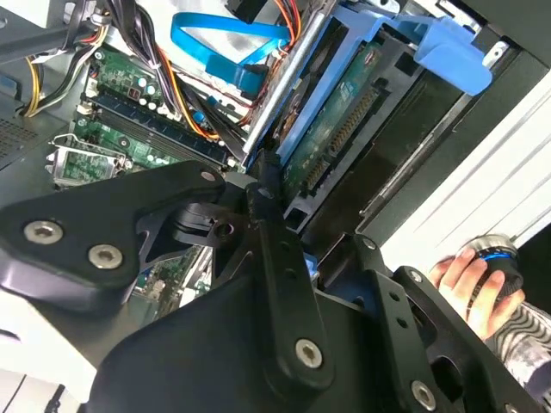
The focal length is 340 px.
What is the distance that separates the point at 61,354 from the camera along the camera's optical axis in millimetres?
64

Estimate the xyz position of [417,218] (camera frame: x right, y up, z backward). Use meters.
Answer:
(0.178, -0.019, -0.423)

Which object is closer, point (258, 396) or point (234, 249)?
point (258, 396)

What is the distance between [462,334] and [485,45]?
0.135 m

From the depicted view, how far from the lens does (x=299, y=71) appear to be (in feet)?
0.614

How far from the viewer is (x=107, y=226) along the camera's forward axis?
7.6 cm

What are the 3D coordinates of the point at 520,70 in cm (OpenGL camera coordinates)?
(11.6, 6.3, -15.9)

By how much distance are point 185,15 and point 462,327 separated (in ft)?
0.620

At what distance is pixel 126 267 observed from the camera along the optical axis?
0.227 ft

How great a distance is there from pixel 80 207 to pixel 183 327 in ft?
0.120

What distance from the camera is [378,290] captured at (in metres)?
0.095

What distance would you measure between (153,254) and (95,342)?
3.8 cm

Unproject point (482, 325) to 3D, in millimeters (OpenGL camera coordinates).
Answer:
(260, -152, -422)

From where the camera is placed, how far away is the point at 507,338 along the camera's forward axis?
43.8 cm

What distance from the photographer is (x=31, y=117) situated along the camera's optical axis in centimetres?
33.0

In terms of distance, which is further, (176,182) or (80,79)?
(80,79)

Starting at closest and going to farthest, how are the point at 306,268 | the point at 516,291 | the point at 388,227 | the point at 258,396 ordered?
the point at 258,396, the point at 306,268, the point at 388,227, the point at 516,291

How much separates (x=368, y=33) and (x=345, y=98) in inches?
0.92

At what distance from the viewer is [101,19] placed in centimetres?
26.3

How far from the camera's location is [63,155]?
0.336m

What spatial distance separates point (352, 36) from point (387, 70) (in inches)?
1.17

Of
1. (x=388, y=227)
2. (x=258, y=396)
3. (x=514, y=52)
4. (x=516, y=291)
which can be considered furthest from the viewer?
(x=516, y=291)

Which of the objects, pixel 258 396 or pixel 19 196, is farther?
pixel 19 196
